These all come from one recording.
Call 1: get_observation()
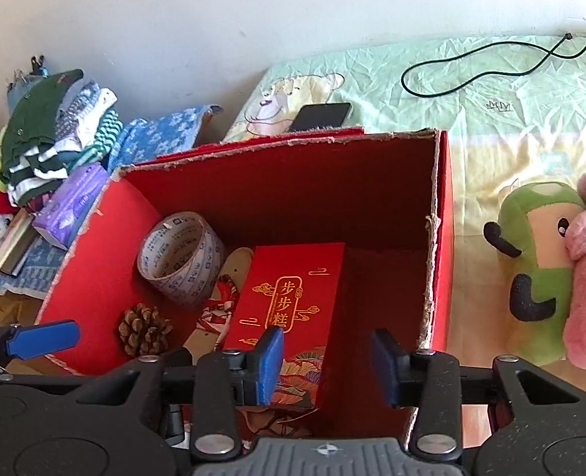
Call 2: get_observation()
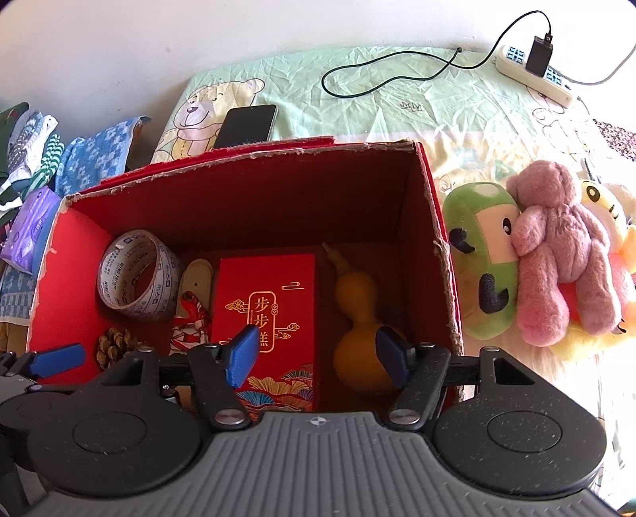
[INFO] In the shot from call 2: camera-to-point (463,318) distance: 8.4 in.
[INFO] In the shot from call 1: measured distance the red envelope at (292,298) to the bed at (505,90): 14.2 in.
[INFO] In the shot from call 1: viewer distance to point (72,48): 27.0 in.
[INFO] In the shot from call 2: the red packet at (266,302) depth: 8.5 in.
